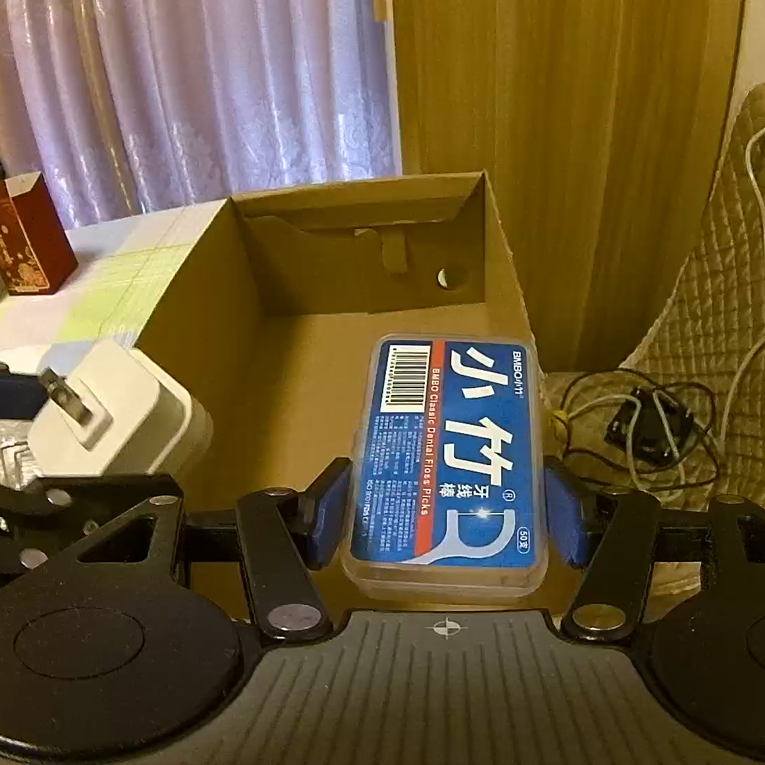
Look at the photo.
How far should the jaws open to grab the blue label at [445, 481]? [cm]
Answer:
4.3 cm.
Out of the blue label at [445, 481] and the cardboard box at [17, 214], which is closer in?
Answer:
The blue label.
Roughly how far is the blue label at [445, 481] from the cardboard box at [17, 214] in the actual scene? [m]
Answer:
0.621 m.
